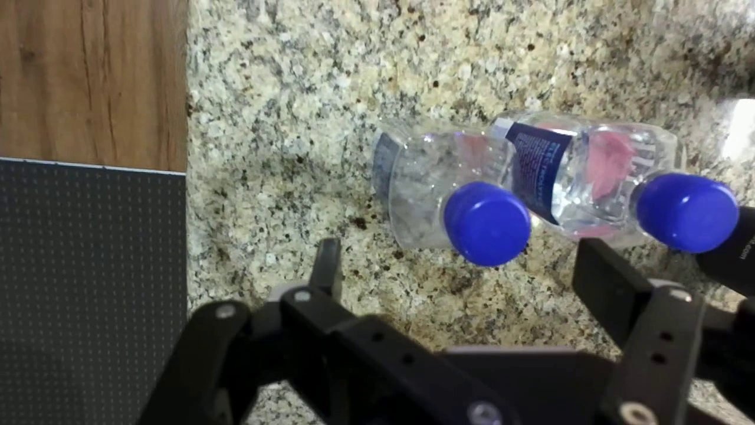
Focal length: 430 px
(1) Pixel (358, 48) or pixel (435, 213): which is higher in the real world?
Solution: pixel (435, 213)
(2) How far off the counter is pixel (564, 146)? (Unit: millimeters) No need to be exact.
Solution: 120
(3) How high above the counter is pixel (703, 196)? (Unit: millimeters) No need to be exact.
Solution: 178
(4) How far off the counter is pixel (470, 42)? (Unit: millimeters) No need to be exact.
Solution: 0
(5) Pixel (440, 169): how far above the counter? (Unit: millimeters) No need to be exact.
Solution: 141
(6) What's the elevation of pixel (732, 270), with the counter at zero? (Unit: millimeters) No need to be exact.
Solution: 38
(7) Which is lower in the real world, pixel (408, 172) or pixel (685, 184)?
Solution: pixel (408, 172)
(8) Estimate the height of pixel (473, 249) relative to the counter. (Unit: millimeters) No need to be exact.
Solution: 178
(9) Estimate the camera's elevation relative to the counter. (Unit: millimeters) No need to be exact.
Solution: 327
